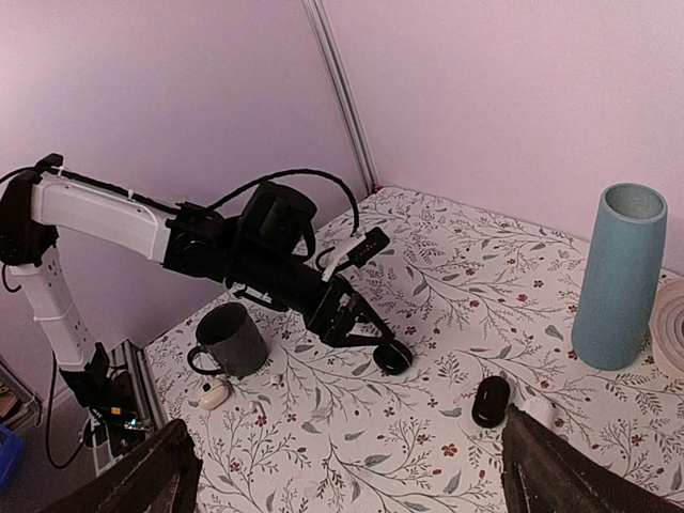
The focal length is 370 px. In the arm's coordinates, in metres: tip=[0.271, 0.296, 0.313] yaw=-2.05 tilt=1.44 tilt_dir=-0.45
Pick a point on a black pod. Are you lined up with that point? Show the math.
Black pod: at (493, 394)
Going straight down, the gripper lands: below the picture
Error right in the picture ≈ 0.090 m
Error up in the picture ≈ 0.172 m
Picture right, in the arm's axes = (cos(yaw), sin(yaw)) = (cos(-2.05), sin(-2.05)) = (-0.461, -0.887)
Picture up, in the arm's axes = (-sin(yaw), cos(yaw)) = (0.887, -0.461)
Move = error right * picture right + error up * picture up = 0.090 * (-0.461, -0.887) + 0.172 * (0.887, -0.461) = (0.111, -0.159) m
Target = tip + move = (0.271, 0.296) + (0.111, -0.159) = (0.382, 0.137) m
Distance to move = sqrt(0.111^2 + (-0.159)^2) = 0.194 m
Lined up (within 0.02 m)? 0.194 >= 0.02, so no
